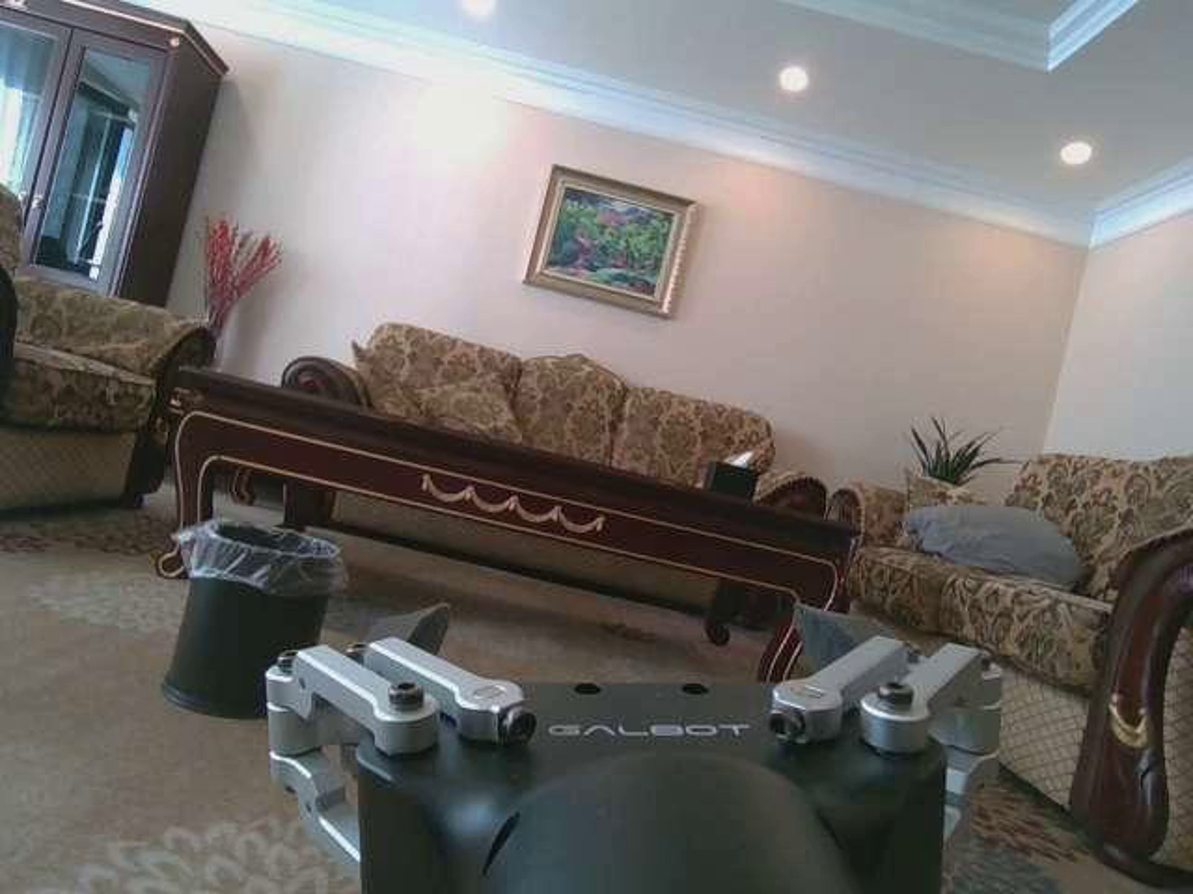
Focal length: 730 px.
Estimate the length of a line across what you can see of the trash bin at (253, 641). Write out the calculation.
True span: about 32.9 cm
Edge pixels: (245, 717), (265, 528)
Apparent span = sqrt((265 - 245)^2 + (717 - 528)^2) = 190 px
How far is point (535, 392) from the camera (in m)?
3.557
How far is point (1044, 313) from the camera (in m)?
3.982
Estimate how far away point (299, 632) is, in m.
1.158
